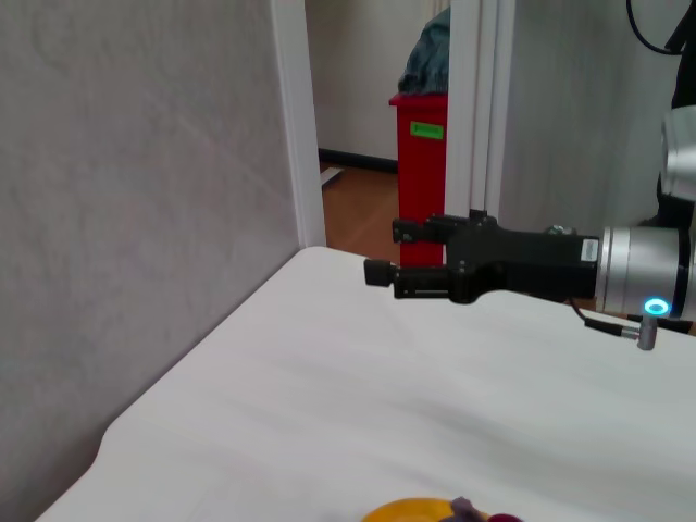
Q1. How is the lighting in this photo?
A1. Soft and fairly even

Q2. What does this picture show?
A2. A black robot gripper on a silver arm reaches over a white table beside a grey wall, with a doorway and a tall red container in the background.

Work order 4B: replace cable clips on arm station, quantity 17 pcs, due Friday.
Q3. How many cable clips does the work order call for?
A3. 17 pcs

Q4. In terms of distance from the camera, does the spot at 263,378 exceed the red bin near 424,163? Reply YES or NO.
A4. NO.

